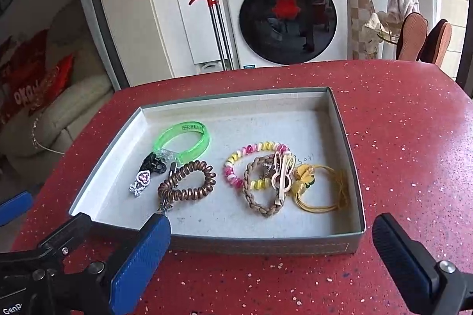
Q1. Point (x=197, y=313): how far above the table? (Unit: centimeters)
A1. 0.0

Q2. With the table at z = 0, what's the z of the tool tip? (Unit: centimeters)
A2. 7.5

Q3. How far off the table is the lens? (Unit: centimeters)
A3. 18.7

